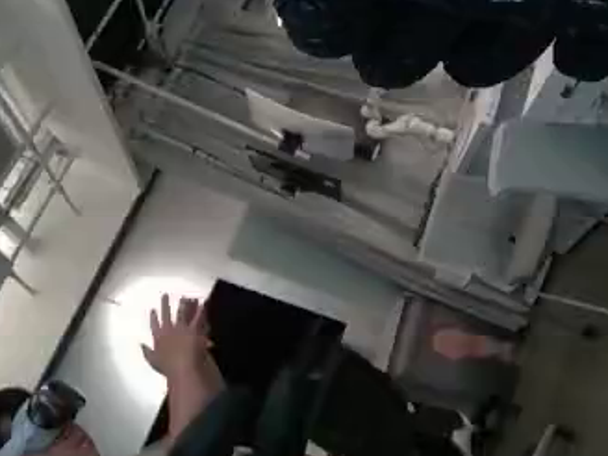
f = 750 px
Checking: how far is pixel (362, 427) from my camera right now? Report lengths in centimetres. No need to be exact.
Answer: 273 centimetres.
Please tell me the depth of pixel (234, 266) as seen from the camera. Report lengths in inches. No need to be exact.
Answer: Depth: 175 inches.
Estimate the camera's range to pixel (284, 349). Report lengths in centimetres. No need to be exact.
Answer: Its depth is about 406 centimetres.
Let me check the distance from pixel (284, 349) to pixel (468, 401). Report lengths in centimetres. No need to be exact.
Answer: Around 101 centimetres, point to point.
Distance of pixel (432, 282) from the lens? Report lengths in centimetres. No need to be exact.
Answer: Roughly 414 centimetres from the viewpoint.
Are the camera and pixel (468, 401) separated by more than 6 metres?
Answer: nope
